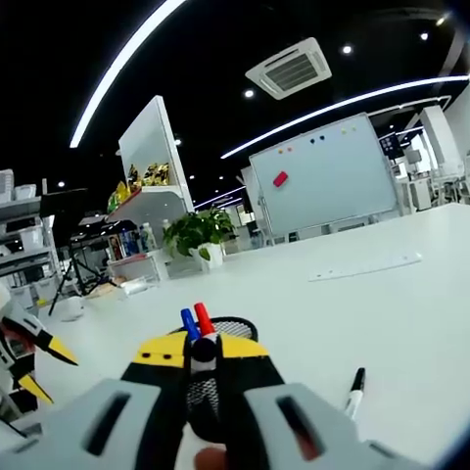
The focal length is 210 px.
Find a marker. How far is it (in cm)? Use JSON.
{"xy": [186, 313], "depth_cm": 18.6}
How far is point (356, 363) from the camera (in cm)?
14.6
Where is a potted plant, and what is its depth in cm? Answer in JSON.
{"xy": [197, 235], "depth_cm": 94.7}
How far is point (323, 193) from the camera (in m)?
1.102
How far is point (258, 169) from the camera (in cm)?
135.6
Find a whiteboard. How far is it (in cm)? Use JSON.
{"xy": [336, 165], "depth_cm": 100.6}
